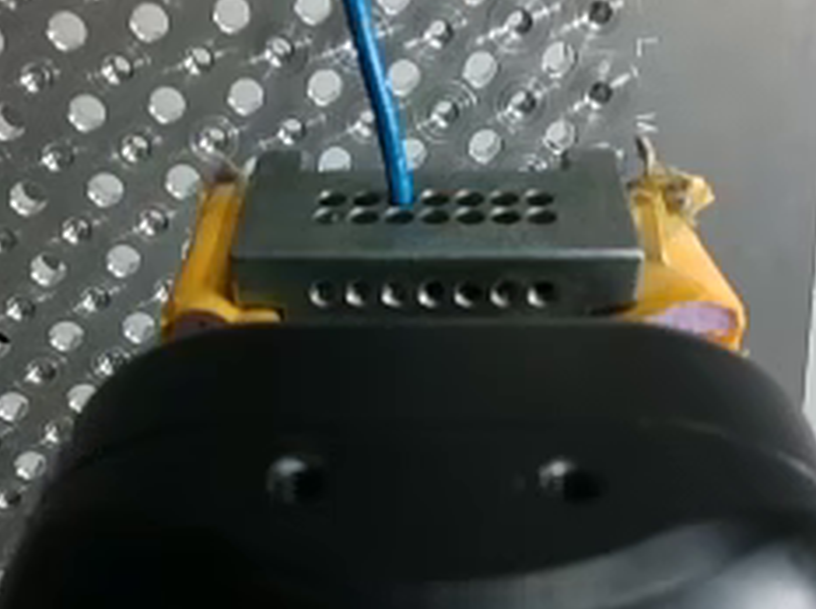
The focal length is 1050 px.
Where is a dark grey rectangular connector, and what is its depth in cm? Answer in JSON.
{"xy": [516, 243], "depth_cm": 12.3}
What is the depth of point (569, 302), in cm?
12.5
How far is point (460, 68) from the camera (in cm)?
27.1
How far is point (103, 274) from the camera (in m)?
0.29
